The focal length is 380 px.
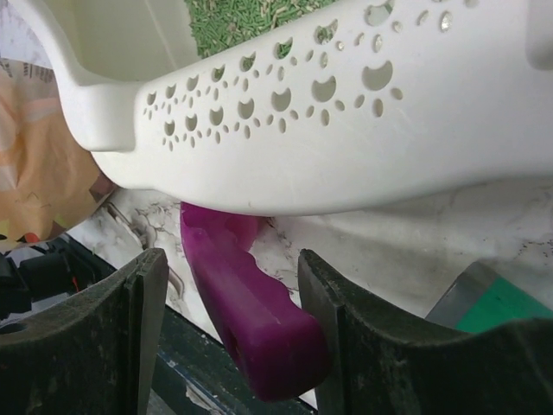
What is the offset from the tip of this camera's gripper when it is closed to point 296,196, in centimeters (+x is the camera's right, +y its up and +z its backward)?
(2.4, 2.3, 2.8)

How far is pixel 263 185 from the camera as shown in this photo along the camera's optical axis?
0.128 meters

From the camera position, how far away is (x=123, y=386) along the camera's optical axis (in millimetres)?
92

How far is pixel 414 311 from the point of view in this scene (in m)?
0.193

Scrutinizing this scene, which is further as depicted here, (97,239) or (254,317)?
(97,239)

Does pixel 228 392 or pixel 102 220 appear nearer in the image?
pixel 228 392

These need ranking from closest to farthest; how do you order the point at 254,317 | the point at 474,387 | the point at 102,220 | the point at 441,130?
the point at 474,387 < the point at 441,130 < the point at 254,317 < the point at 102,220

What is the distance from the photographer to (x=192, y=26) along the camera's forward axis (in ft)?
0.813

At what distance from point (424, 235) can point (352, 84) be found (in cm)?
10.6

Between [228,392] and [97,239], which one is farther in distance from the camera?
[97,239]

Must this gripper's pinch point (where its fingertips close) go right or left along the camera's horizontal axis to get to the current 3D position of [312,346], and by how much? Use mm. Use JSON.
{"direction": "right", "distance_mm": 27}

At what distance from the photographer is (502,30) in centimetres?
7.5

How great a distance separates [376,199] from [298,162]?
0.086 feet

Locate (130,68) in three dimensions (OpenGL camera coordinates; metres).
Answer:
(-0.089, 0.084, -0.220)

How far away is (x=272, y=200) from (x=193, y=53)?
17.0 cm

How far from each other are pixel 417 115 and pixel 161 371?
40.1cm

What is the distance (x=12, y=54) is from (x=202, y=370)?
0.558m

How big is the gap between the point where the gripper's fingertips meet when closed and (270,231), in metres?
0.102

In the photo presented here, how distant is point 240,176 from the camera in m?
0.135

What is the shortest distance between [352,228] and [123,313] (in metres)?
0.141

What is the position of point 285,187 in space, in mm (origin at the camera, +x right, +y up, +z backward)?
(3, 7, -122)

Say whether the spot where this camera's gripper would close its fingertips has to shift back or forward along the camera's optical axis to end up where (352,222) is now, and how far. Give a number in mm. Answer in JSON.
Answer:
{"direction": "forward", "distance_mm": 58}

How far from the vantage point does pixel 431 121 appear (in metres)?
0.088

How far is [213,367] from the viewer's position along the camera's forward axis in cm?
33.1

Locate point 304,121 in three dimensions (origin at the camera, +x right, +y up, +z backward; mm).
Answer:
(8, 25, -112)

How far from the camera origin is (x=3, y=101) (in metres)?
0.277

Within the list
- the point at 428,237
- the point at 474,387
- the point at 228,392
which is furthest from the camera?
the point at 228,392
